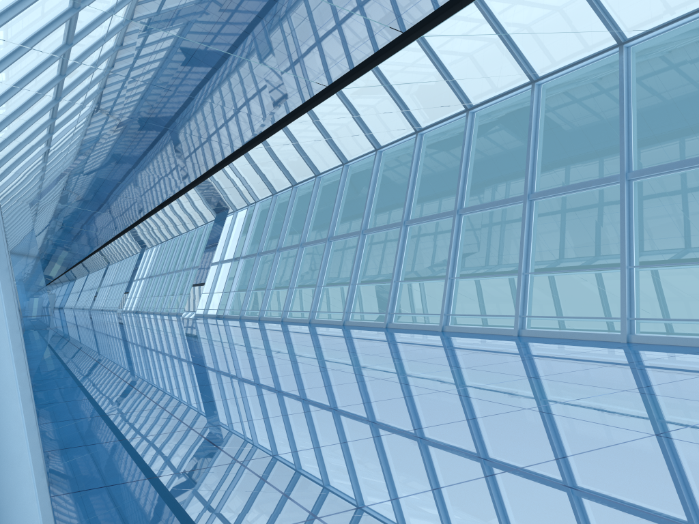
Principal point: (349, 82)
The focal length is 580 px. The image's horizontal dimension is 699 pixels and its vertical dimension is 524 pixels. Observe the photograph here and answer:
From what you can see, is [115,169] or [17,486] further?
[115,169]

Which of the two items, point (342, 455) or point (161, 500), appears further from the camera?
point (342, 455)

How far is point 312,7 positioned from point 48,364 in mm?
6490

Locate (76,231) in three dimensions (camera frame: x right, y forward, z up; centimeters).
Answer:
(-1254, 2651, -687)

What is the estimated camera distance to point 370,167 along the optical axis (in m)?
43.5

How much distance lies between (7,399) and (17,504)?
204 mm

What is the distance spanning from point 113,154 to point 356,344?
733 centimetres

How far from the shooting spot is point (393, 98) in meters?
9.85

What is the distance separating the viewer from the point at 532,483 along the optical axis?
2.48 meters

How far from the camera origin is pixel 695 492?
7.51 ft

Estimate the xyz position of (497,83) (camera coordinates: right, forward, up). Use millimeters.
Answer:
(2710, 10597, -29)

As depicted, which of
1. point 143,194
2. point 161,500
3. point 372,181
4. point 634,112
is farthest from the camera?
point 634,112

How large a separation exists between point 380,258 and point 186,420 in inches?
1439

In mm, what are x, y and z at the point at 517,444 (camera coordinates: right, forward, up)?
(893, 3078, -1932)

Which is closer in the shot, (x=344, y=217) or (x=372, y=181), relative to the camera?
(x=372, y=181)

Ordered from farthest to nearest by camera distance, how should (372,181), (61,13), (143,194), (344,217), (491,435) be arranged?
(344,217), (143,194), (372,181), (61,13), (491,435)

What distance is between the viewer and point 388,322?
41.2ft

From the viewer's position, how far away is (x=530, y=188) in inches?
407

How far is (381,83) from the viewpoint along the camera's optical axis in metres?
8.58

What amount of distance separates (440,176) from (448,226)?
4.04 metres

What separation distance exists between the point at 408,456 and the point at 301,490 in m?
0.67

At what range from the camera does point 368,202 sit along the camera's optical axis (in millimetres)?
15568

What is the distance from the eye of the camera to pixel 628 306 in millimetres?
7783
